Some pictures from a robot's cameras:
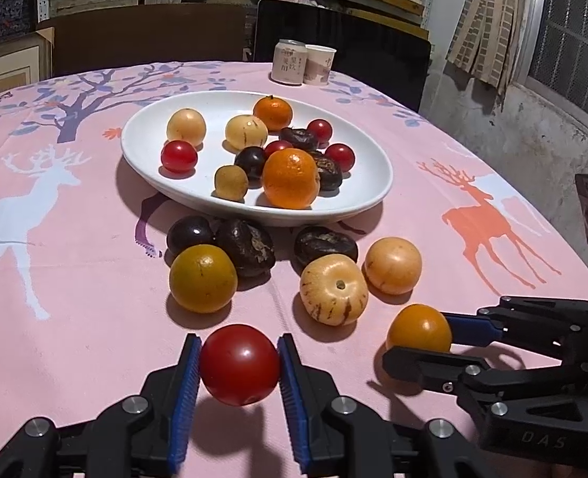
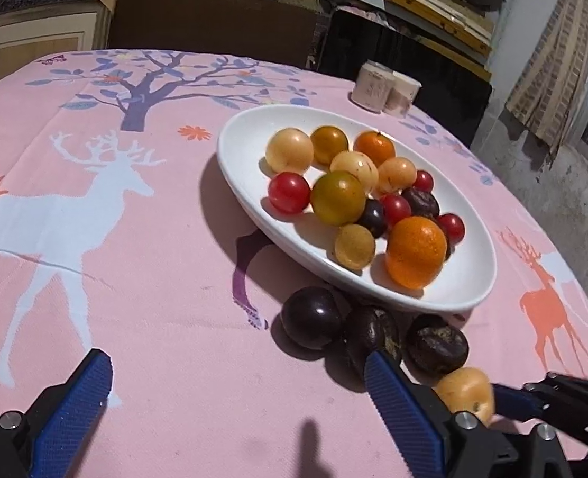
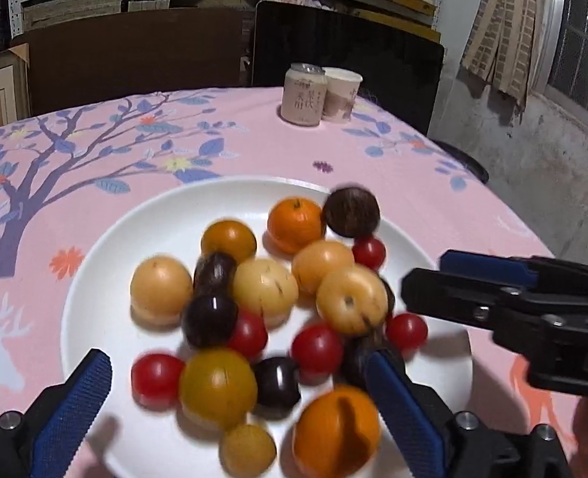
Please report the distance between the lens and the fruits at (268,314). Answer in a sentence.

The camera is separated from the fruits at (268,314) by 187 mm.

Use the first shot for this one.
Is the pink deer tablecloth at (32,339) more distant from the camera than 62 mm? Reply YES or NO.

YES

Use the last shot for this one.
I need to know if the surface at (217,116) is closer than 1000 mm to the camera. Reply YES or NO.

YES

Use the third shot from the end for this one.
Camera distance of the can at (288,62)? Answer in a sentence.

The picture puts the can at (288,62) at a depth of 575 mm.

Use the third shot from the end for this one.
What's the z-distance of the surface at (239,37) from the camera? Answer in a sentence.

From where the picture was taken, the surface at (239,37) is about 1234 mm away.

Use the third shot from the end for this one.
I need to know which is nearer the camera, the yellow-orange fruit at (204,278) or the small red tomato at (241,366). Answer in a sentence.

The yellow-orange fruit at (204,278) and the small red tomato at (241,366) differ in depth, and the closer of them is the small red tomato.

